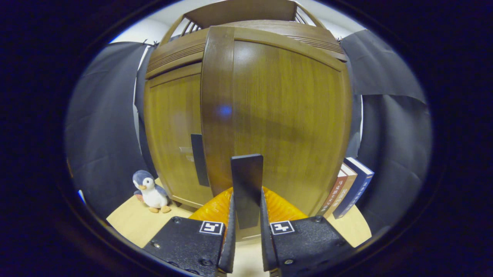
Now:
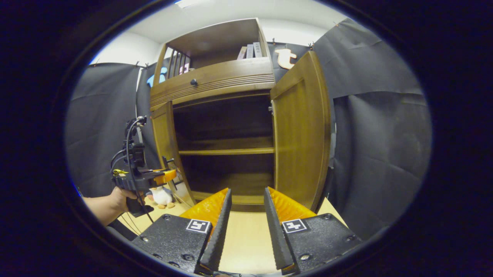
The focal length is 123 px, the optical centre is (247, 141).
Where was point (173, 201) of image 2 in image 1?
[169, 204]
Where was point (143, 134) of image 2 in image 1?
[139, 117]
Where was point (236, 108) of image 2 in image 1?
hidden
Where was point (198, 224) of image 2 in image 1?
on the gripper
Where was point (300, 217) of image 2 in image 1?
on the gripper
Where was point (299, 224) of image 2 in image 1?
on the gripper
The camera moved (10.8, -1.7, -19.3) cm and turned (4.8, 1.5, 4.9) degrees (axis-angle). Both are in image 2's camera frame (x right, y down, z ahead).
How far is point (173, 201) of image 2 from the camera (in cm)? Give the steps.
Same point in image 1: (169, 204)
Lens distortion: too large to triangulate
Estimated depth ≈ 59.3 cm
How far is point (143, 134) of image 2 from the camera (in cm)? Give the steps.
Same point in image 1: (139, 117)
Lens distortion: too large to triangulate
Estimated depth ≈ 86.6 cm
